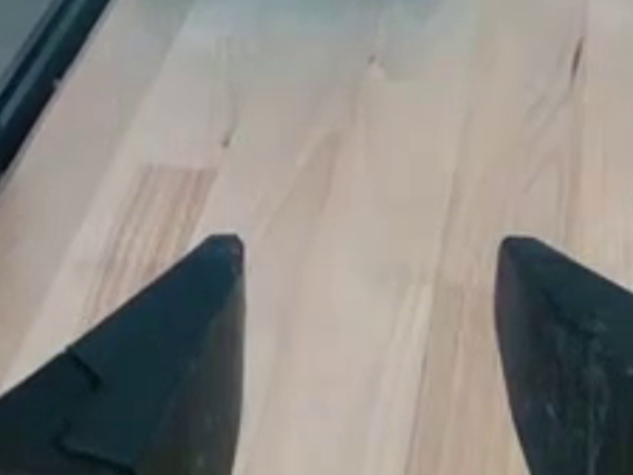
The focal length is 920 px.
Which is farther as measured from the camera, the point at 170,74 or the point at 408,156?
the point at 170,74

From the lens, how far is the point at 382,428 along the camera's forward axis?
292mm

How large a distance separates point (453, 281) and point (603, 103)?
0.11 m

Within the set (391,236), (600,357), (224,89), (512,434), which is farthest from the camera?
(224,89)

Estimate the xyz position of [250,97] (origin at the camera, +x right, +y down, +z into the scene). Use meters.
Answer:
(-0.029, -0.062, 0.397)

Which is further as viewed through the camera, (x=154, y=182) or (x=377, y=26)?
(x=377, y=26)

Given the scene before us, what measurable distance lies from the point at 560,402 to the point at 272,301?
0.24 metres

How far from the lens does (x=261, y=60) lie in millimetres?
412

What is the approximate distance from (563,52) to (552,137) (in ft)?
0.17

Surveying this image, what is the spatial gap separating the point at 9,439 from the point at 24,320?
28.6cm

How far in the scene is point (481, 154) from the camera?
35.9 centimetres

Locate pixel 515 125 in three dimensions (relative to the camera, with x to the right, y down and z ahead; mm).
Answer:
(80, -45, 367)

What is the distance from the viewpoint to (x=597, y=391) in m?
0.08

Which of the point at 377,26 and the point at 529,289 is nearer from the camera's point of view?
the point at 529,289

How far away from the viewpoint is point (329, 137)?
1.233ft

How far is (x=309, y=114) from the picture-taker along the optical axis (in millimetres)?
386

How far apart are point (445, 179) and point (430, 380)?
87mm

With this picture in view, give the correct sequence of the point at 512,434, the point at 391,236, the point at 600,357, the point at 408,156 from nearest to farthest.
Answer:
1. the point at 600,357
2. the point at 512,434
3. the point at 391,236
4. the point at 408,156

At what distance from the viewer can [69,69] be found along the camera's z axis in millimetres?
439

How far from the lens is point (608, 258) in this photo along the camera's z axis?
0.32 metres

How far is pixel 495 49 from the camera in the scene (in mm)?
398

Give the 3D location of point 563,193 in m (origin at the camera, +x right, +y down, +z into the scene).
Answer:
(0.092, -0.017, 0.342)

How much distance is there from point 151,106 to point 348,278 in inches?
5.23
